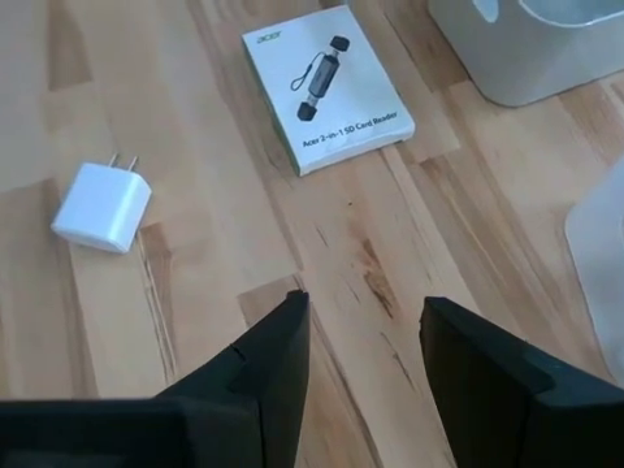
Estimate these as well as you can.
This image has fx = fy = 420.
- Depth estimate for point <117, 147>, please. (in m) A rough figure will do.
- 0.29 meters
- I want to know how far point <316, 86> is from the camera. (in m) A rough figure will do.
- 0.29 meters
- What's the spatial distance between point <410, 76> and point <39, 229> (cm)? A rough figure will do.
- 27 centimeters
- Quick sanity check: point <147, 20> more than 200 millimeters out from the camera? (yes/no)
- Yes
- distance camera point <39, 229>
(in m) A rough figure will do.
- 0.27 meters
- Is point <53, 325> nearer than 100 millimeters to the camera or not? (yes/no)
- No
